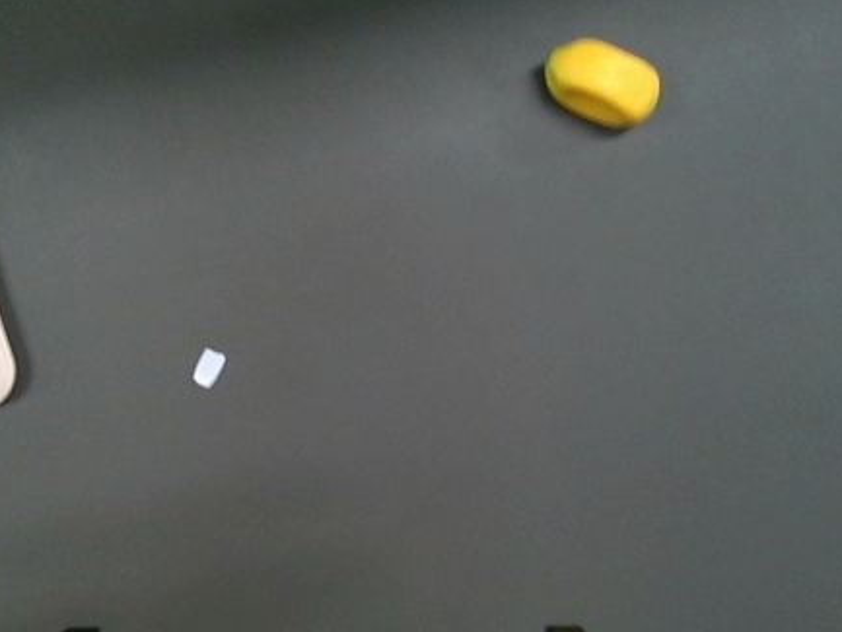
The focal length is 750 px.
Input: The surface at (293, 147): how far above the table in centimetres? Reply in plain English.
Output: Measured up from the table, the surface at (293, 147) is at 0.0 cm.
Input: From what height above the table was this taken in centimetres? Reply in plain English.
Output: The camera is 61.4 cm above the table.
